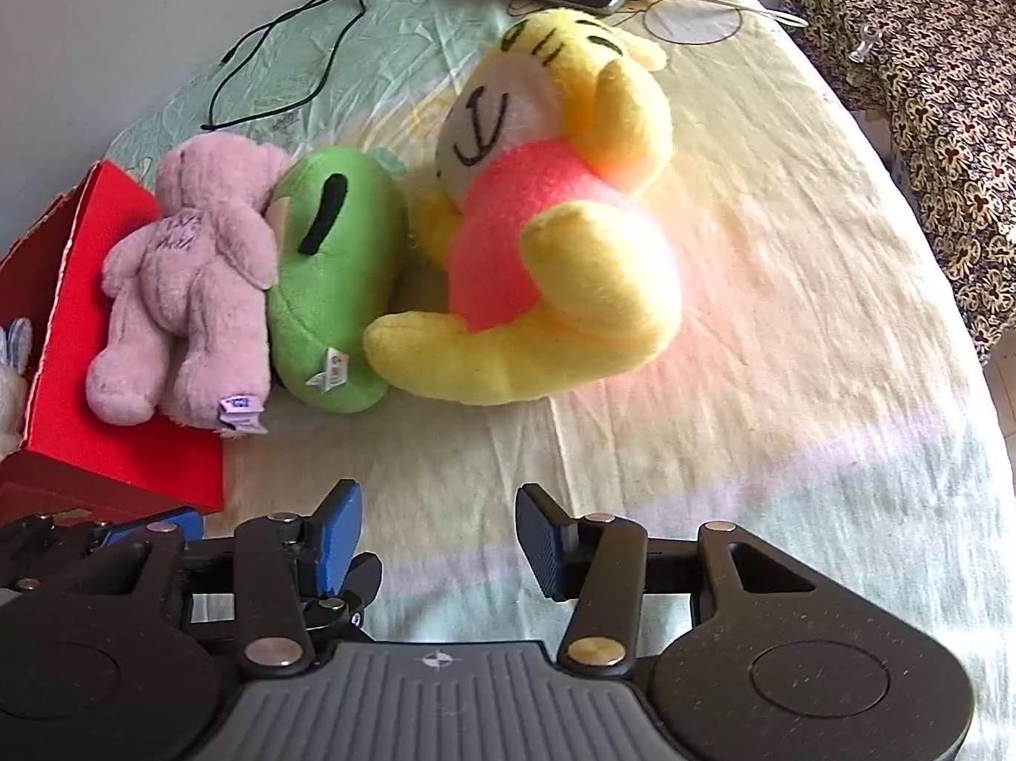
the green plush at (337, 211) grip opening (mm) = 55
camera depth of the pink plush at (194, 277) (mm) = 225
